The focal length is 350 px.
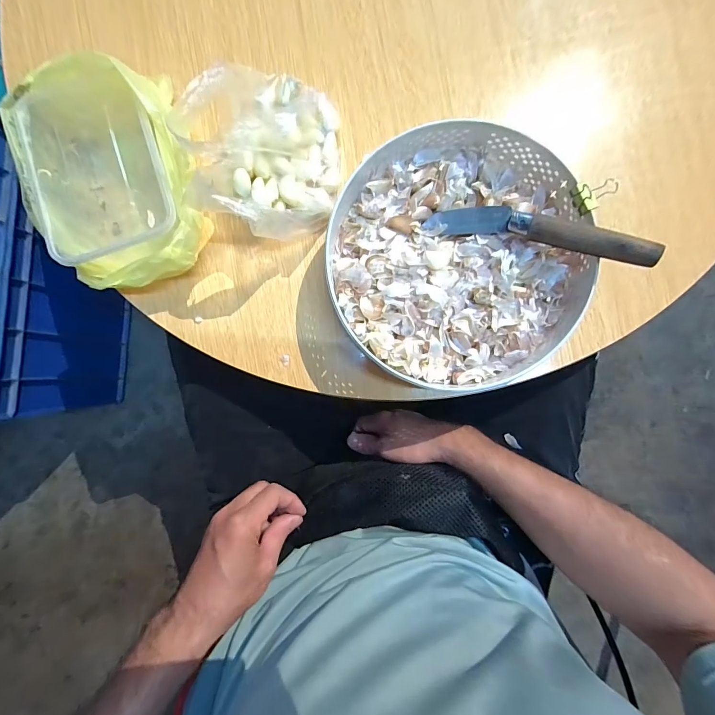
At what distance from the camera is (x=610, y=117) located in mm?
364

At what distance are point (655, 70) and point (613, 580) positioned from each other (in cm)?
50.1

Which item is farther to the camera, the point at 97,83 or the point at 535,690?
the point at 97,83

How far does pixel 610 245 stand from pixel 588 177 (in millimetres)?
131

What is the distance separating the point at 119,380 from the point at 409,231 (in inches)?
34.57

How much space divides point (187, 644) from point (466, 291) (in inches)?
14.88

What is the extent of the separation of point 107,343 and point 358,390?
809mm

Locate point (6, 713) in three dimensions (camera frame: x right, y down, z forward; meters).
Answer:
(-0.889, 0.900, 0.892)

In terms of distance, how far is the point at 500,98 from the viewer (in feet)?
1.21

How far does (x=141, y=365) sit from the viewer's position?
89.6cm

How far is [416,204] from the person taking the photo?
0.34 meters

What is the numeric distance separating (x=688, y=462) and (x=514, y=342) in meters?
0.93

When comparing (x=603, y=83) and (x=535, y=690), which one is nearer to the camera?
(x=535, y=690)

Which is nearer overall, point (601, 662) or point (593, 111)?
point (593, 111)

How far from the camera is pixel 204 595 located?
0.30 metres

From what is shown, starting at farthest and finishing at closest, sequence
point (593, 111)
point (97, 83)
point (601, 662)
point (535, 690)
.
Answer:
point (601, 662), point (593, 111), point (97, 83), point (535, 690)

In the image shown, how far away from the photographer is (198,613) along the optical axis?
28.9cm

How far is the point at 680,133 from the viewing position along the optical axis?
36.2cm

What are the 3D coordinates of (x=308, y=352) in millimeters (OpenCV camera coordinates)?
(-52, -5, 374)

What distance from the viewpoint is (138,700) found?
10.31 inches

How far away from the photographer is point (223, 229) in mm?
384

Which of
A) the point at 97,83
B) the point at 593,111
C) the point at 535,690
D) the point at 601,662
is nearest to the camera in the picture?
the point at 535,690

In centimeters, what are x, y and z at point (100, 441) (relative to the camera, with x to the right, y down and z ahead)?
(-65.3, 21.3, 89.6)
